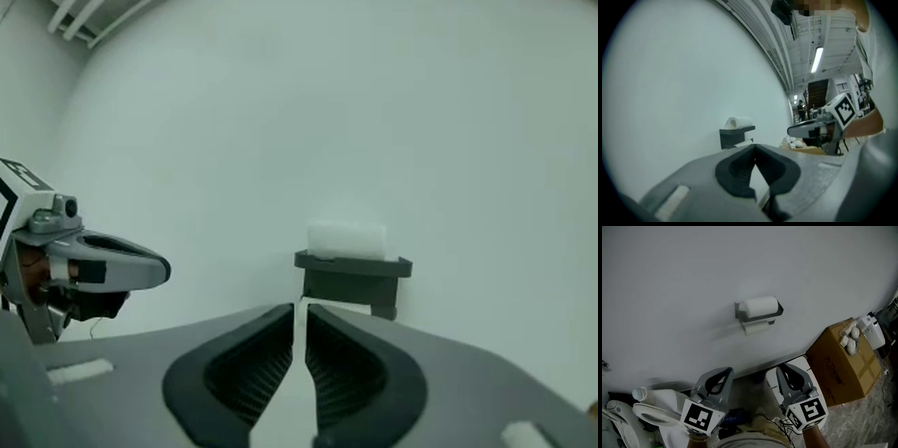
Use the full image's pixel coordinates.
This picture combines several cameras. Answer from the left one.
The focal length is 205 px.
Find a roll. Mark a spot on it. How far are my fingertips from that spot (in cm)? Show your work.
Where the fingertips would meet: pixel (291, 301), depth ≈ 10.7 cm
Roll: pixel (346, 237), depth ≈ 26.5 cm
Ahead = object depth - fingertip depth = 26.5 - 10.7 = 15.8 cm
Right of the fingertips ≈ 6.3 cm
Down from the fingertips ≈ -1.0 cm
Straight-line distance = sqrt(ahead^2 + right^2 + down^2) = sqrt(15.8^2 + 6.3^2 + (-1.0)^2) = 17.0 cm
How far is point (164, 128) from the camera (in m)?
0.53
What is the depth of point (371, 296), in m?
0.30
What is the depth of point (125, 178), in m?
0.53
